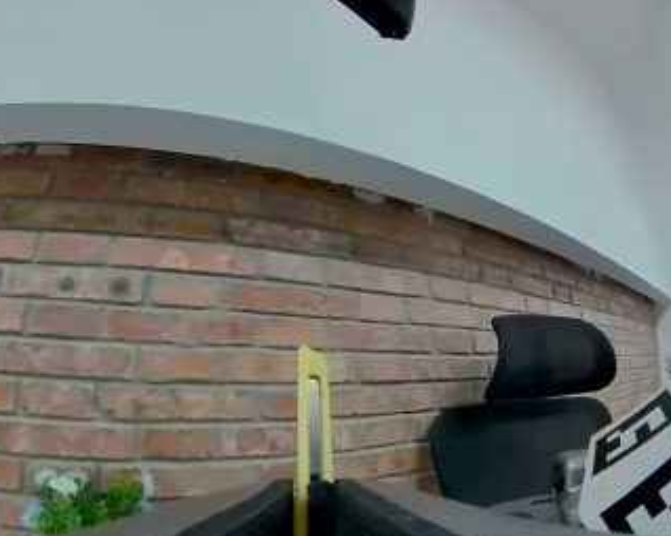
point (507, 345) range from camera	0.558 metres
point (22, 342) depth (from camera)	0.354 metres
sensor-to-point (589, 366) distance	0.593 metres
